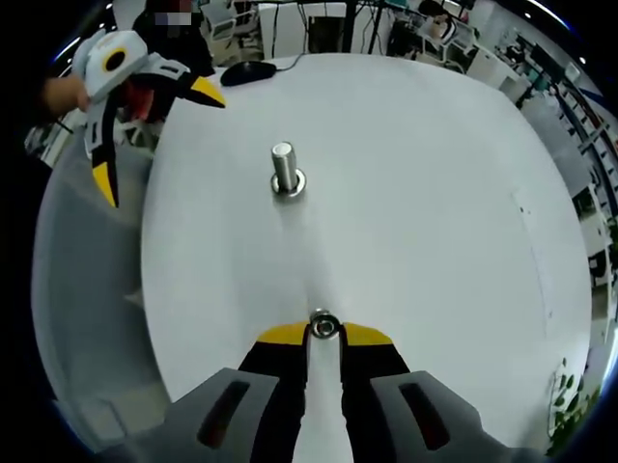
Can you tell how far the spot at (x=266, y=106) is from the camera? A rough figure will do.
Along the camera's viewing axis, the spot at (x=266, y=106) is 26 centimetres out.
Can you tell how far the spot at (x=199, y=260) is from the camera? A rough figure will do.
Along the camera's viewing axis, the spot at (x=199, y=260) is 19 centimetres out.
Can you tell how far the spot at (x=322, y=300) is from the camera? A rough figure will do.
Along the camera's viewing axis, the spot at (x=322, y=300) is 18 centimetres out.
